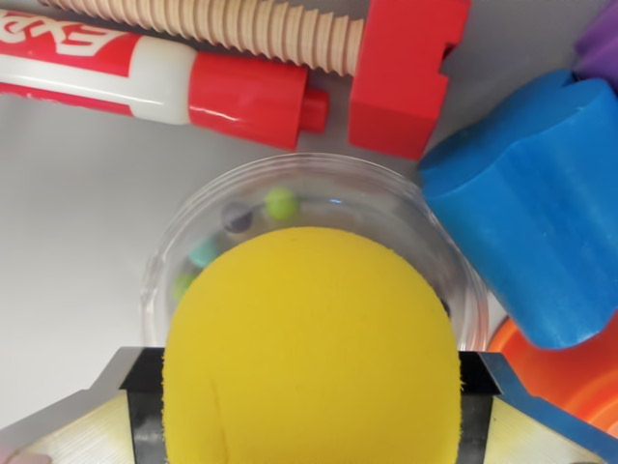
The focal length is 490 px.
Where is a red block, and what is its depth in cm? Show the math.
Location: (400, 84)
Opposite edges: (360, 61), (447, 81)
Apparent size = sqrt((447 - 360)^2 + (81 - 61)^2) = 89 px
Real size ≈ 1.6 cm
Distance = focal length * real size / apparent size = 490 * 1.6 / 89 = 8.8 cm
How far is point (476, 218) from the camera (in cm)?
9.4
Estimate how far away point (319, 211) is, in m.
0.12
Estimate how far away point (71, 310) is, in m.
0.14
